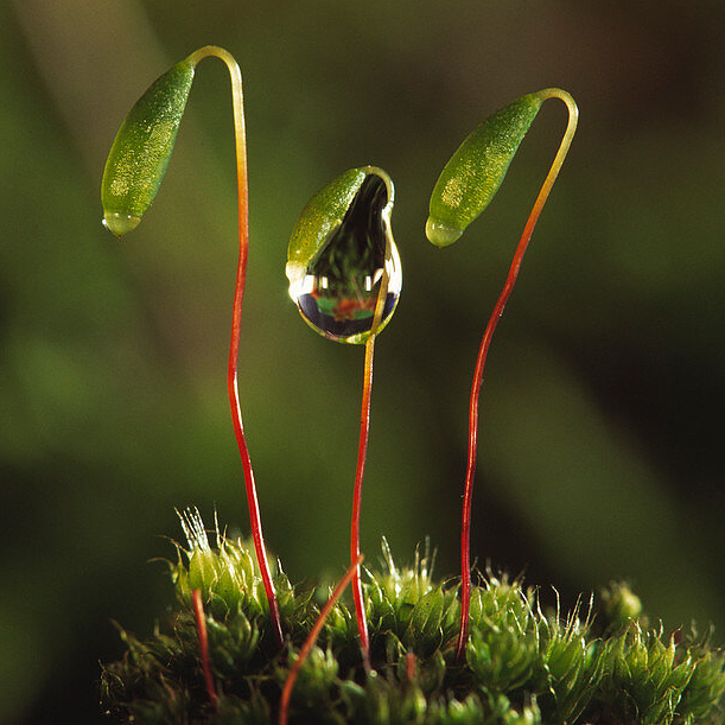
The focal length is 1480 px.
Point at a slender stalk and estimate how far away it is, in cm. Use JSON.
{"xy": [234, 322], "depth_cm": 2.8}
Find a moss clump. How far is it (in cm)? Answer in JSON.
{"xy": [415, 655], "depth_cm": 3.0}
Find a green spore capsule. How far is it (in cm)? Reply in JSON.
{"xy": [144, 148], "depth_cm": 2.8}
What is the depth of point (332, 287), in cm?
2.8
